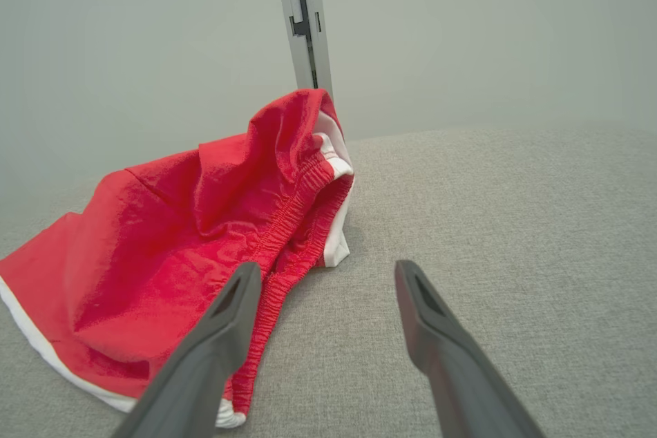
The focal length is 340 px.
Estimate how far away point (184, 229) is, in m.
0.247
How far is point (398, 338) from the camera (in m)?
0.205
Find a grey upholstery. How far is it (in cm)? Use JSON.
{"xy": [577, 232], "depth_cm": 25.0}
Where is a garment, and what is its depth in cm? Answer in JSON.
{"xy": [110, 284], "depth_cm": 21.3}
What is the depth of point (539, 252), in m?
0.240
